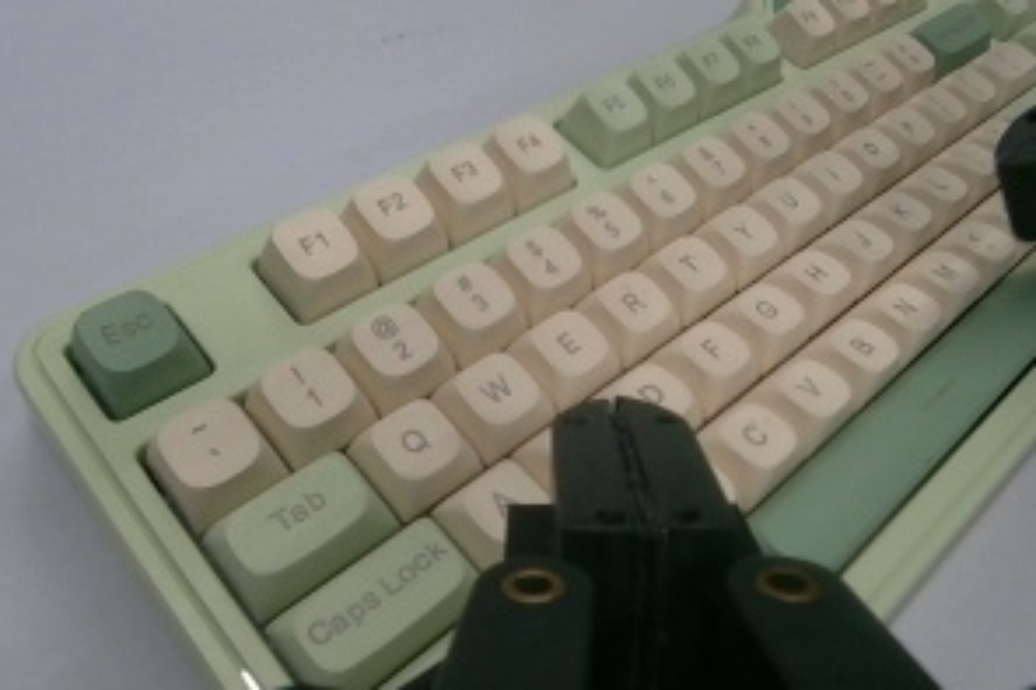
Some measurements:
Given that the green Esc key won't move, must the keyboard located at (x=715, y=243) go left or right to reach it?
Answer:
Left.
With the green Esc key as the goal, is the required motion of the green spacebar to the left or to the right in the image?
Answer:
Left.
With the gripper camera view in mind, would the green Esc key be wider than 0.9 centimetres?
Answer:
Yes.
